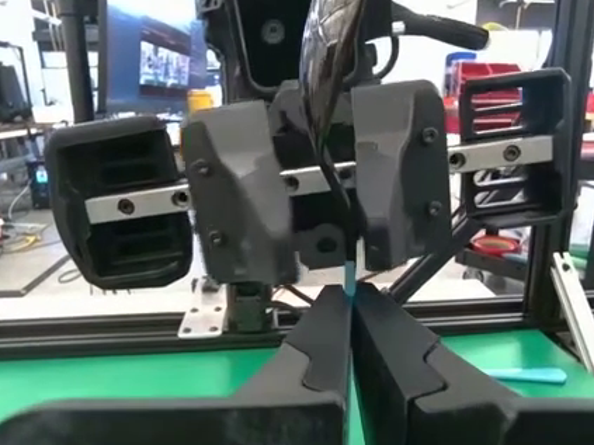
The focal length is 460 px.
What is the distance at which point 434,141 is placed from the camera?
0.146 meters

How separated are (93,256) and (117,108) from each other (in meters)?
0.910

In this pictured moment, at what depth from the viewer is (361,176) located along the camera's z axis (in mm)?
113

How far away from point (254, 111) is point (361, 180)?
0.052m

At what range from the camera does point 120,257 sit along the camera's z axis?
181 millimetres

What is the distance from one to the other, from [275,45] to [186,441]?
0.559ft

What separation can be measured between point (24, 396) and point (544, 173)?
1.632 feet

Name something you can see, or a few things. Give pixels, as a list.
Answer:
- blue handle (348, 275)
- spoon (334, 34)

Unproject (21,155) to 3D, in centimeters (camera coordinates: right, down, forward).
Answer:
(-272.7, -66.9, 459.0)

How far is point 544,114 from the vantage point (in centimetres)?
17.0

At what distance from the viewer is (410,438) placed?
2.51 inches

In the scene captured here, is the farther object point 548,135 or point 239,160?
point 548,135

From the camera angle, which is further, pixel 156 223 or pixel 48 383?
pixel 48 383

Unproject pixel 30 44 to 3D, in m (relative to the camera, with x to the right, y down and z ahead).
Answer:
(-2.794, -1.871, 4.854)

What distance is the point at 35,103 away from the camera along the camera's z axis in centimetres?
480.4

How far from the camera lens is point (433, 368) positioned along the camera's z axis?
0.064 metres

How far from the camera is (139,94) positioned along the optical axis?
3.558 feet

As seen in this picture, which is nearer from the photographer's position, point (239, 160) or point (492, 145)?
point (239, 160)
